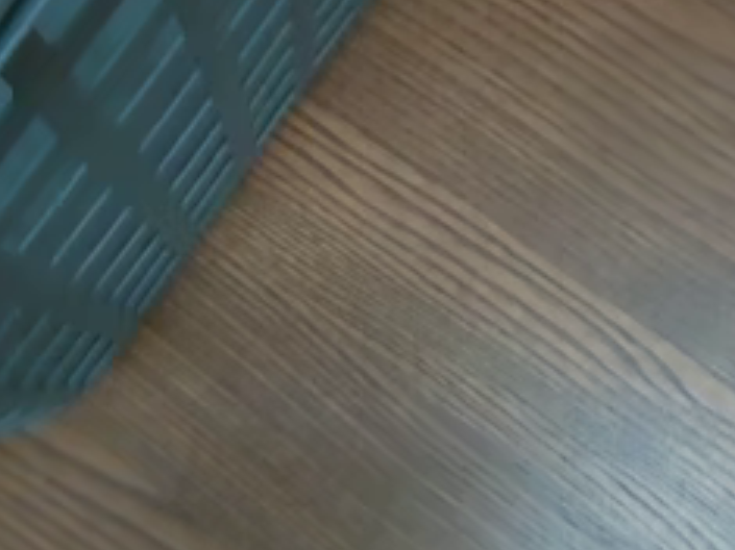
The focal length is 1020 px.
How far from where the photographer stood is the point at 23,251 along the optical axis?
22.8 centimetres

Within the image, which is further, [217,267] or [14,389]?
[217,267]

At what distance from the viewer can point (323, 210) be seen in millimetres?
413

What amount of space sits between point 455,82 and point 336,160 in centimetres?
5.8

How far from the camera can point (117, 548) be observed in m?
0.391

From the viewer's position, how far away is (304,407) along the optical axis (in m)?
0.398

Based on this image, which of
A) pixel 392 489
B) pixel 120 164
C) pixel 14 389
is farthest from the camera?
pixel 392 489

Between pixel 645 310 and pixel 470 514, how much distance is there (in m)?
0.105

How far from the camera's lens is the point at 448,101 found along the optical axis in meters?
0.418

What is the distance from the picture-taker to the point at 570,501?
38.5 cm

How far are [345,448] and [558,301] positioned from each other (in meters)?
0.101

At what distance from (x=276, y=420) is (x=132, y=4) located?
0.225 meters

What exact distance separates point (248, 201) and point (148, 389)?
8.5 centimetres

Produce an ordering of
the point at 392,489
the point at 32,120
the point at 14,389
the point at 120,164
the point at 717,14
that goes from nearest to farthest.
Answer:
the point at 32,120
the point at 120,164
the point at 14,389
the point at 392,489
the point at 717,14

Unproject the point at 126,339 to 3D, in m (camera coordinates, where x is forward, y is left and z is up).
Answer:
(0.383, 0.091, -0.025)

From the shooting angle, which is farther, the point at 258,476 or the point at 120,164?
the point at 258,476

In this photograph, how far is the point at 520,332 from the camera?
1.307 ft

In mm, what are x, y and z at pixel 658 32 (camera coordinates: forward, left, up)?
(419, -117, 97)

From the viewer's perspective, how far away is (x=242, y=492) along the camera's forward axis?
0.393 m

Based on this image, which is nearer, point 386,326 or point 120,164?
point 120,164

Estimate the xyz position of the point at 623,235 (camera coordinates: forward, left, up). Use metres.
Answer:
(0.404, -0.101, 0.015)

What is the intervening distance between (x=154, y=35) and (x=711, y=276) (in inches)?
10.20

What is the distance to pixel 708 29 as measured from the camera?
16.46 inches
